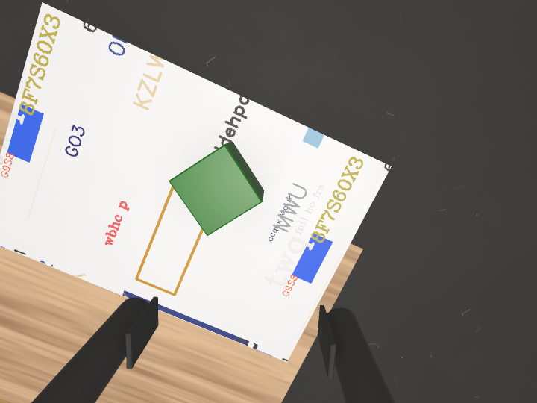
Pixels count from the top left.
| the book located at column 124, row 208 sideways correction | left 7.0 cm |
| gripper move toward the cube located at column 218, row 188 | left 1.1 cm, then up 4.5 cm, then forward 3.1 cm |
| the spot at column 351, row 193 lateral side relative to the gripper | right |
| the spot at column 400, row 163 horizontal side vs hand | right |
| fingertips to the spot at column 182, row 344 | 11.8 cm |
